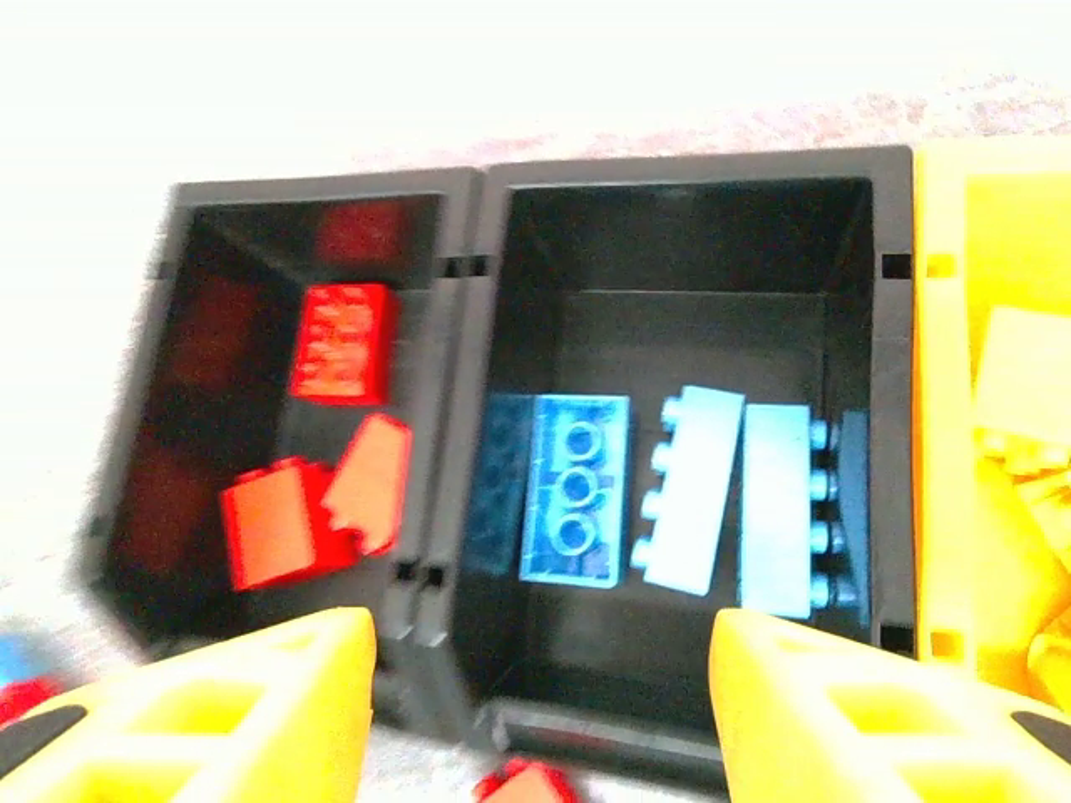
**With the gripper camera view in mind, would the red lego at x=347, y=318 be wider than 8 centimetres? Return a boolean.**
False

**camera frame: the location of the orange lego at x=365, y=494 relative to the red lego at x=347, y=318, as left/right, up/down, forward/back distances? In centimeters, please. Round it. Count left and up and forward as positive.**
[-2, -7, -3]

